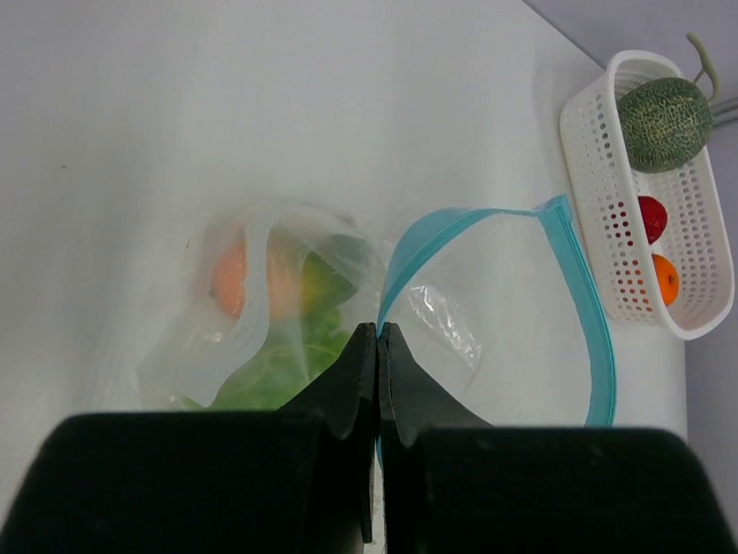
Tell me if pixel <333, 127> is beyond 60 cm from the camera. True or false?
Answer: False
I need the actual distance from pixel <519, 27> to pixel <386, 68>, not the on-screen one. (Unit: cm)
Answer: 24.6 cm
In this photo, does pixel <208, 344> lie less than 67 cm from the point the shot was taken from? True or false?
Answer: True
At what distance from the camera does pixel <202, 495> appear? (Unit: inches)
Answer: 1.2 in, roughly.
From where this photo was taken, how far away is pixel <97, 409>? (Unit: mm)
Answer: Depth: 271 mm.
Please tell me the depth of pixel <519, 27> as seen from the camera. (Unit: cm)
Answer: The depth is 56.6 cm.
